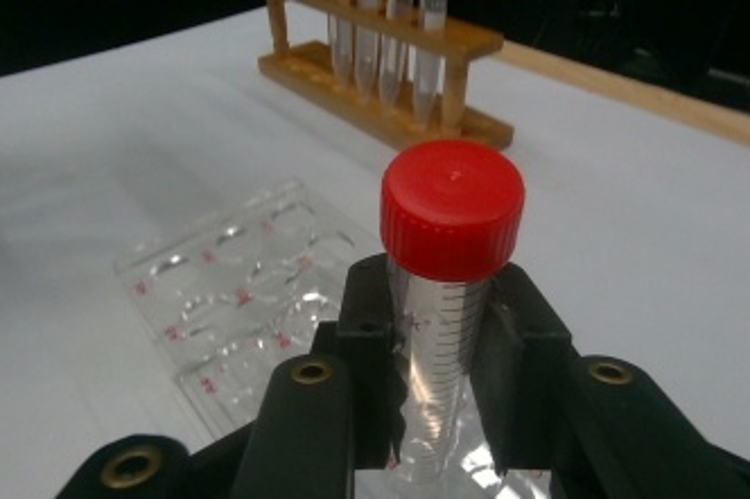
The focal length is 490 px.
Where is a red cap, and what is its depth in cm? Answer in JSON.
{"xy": [452, 190], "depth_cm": 5.8}
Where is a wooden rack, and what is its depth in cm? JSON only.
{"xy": [294, 64], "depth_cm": 43.5}
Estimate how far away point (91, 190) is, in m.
0.324
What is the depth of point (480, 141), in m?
0.339
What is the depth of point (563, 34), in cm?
148.8
